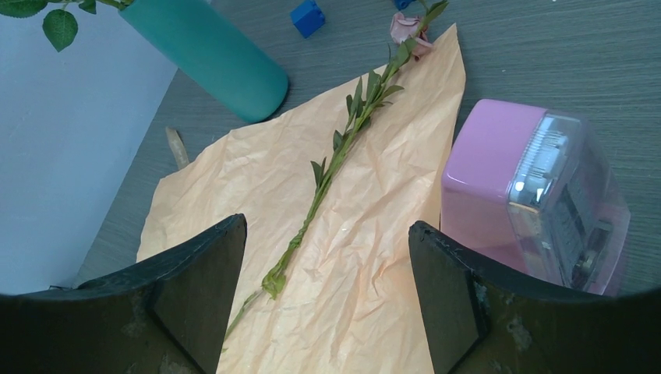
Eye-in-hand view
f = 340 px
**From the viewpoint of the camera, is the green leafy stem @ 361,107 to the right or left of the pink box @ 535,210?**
Left.

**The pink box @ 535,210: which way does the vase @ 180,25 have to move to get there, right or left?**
Right.

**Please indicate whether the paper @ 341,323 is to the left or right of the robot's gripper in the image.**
Right.

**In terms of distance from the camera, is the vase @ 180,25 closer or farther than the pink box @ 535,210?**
Farther.

